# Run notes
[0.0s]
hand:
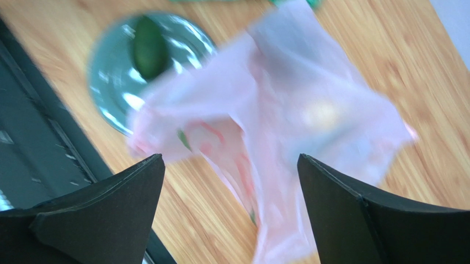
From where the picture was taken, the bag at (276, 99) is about 38.3cm away.
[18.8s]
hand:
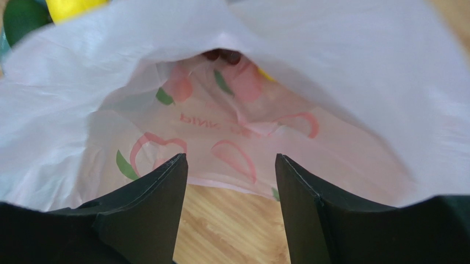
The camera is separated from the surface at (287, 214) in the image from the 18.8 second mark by 11.7cm.
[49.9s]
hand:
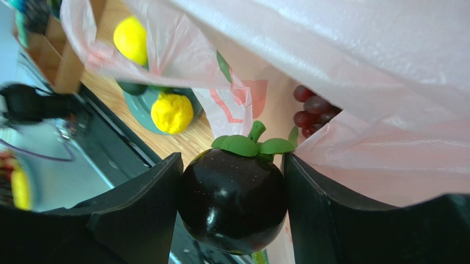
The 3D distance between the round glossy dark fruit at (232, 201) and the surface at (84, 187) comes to 65.8cm.
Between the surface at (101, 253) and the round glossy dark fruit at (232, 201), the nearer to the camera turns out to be the surface at (101, 253).
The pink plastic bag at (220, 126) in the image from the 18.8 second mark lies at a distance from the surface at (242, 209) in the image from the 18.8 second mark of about 13.7cm.
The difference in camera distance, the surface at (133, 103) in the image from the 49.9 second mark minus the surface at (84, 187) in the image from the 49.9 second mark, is -15.9cm.
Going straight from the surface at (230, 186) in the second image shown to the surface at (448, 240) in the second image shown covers 34.8cm.
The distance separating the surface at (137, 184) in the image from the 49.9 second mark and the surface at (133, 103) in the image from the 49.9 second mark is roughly 41.5cm.
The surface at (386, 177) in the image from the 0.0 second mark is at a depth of 46.4cm.
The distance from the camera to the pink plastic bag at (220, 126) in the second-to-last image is 36.1cm.
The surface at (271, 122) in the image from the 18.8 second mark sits 36.9cm from the camera.
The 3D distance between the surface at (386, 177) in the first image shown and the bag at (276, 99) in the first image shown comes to 28.5cm.
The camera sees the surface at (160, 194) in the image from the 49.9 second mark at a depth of 10.5cm.
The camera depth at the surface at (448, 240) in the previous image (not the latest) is 3.4cm.
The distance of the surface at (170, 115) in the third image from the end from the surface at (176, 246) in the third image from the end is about 28.7cm.
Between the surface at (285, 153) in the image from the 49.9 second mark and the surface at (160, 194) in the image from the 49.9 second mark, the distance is 7.4cm.
